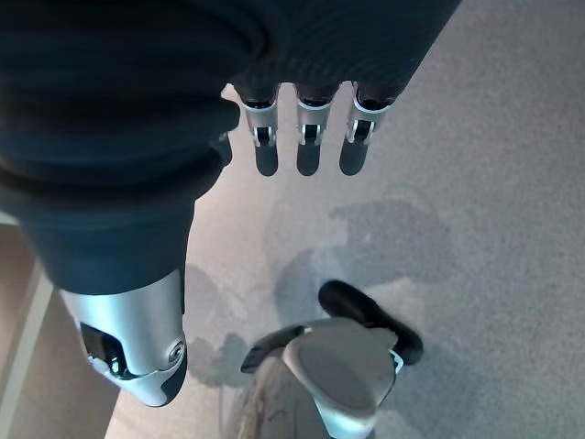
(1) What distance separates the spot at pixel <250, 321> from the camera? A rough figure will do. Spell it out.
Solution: six hundred one millimetres
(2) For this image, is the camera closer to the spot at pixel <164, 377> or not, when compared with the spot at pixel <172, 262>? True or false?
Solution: false
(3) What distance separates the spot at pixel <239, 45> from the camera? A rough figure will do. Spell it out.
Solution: sixty-five millimetres
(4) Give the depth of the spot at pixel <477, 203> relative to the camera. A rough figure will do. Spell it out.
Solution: five hundred ten millimetres
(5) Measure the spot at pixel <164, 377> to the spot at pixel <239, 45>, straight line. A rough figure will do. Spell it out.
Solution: one hundred eighteen millimetres
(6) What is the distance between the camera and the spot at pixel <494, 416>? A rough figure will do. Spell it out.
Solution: four hundred fifty-seven millimetres
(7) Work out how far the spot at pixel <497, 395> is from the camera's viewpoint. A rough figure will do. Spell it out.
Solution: four hundred sixty millimetres
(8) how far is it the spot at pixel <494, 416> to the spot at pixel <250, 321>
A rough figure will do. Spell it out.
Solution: four hundred forty-four millimetres
